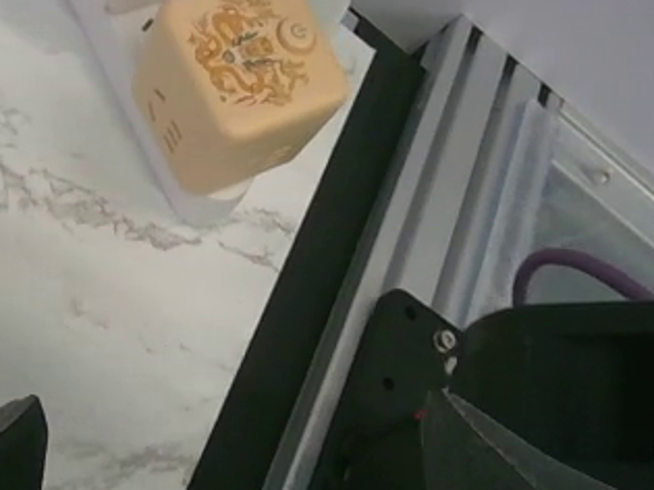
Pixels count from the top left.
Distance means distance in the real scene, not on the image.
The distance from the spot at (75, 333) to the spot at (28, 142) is 8.2 cm.
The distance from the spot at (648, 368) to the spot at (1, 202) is 23.2 cm.
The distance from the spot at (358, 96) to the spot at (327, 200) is 7.7 cm.
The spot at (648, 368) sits 22.9 cm from the camera.
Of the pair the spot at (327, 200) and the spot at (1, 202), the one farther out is the spot at (327, 200).
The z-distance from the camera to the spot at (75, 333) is 30.3 cm.
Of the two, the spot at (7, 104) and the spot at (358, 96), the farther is the spot at (358, 96).
